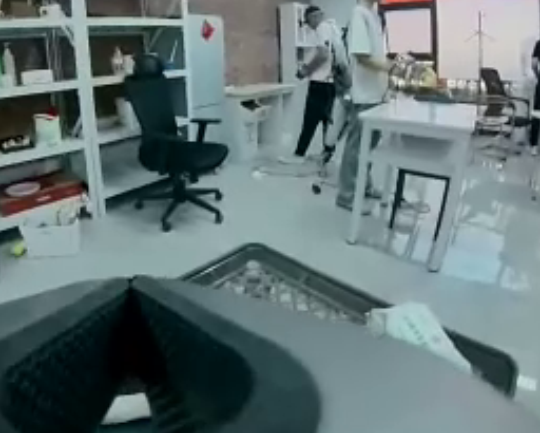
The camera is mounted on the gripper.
Operator: Is it the surface at column 155, row 231 or the surface at column 334, row 195 that's closer to the camera?
Robot: the surface at column 155, row 231
Operator: Check if the surface at column 60, row 36 is closer to camera than the surface at column 43, row 87. Yes or no?
Robot: no
Operator: Tell me how far into the scene the surface at column 39, row 30 sits, measured from the camera. Give it in centimetres.
Robot: ~163 centimetres
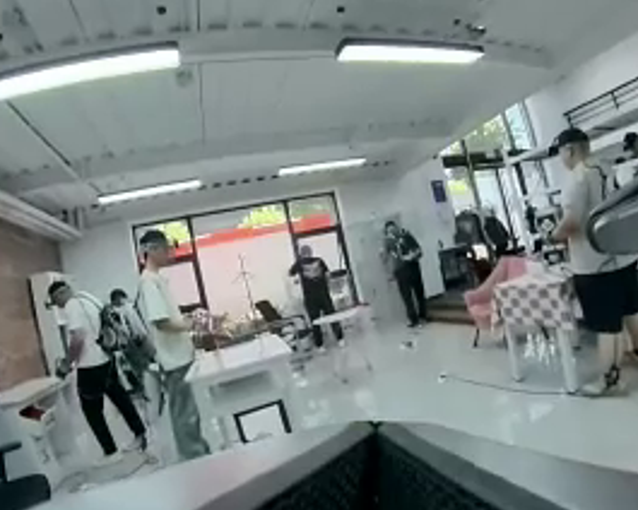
Operator: Is it the surface at column 410, row 395 or the surface at column 119, row 159 that's closer to the camera?
Robot: the surface at column 410, row 395
Operator: Check if the surface at column 482, row 114 is closer to camera than the surface at column 95, row 268. Yes or no?
Robot: yes
Operator: Tell me how far into the scene the surface at column 319, row 95 sits, measured from the camera. Give it in centimetres.
Robot: ~342 centimetres
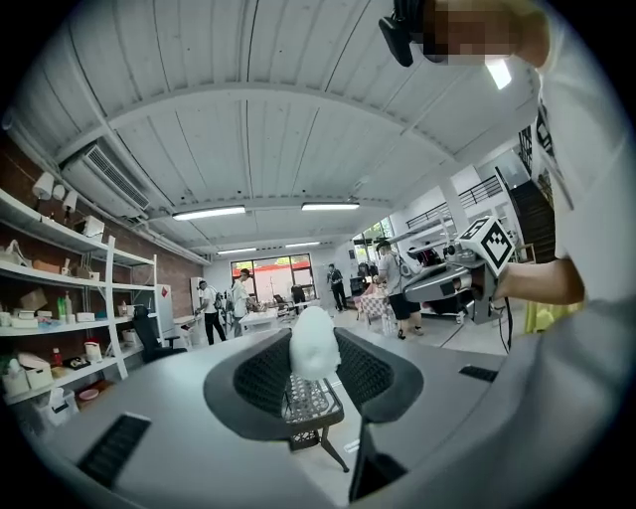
Operator: Is it the surface at column 177, row 228 or the surface at column 287, row 245 that's closer to the camera?
Robot: the surface at column 177, row 228
Operator: Check if the surface at column 246, row 263 is closer to camera than the surface at column 370, row 301. Yes or no?
Robot: no
Operator: Tell me how far into the scene the surface at column 278, row 281 sits, measured from the camera. Give it in centimetres.
Robot: ~498 centimetres
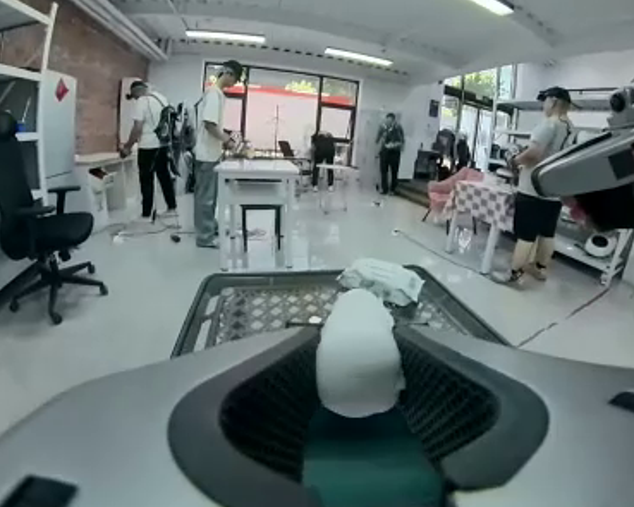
Operator: Is it the surface at column 411, row 24 or the surface at column 438, row 282 that's closer to the camera?
Robot: the surface at column 438, row 282
Operator: Check if the surface at column 507, row 31 is closer to camera than the surface at column 401, row 76. Yes or no?
Robot: yes
Operator: Tell me how far into the scene the surface at column 571, row 344 sits, measured from the camera. Give it in centimetres.
Robot: ~113 centimetres
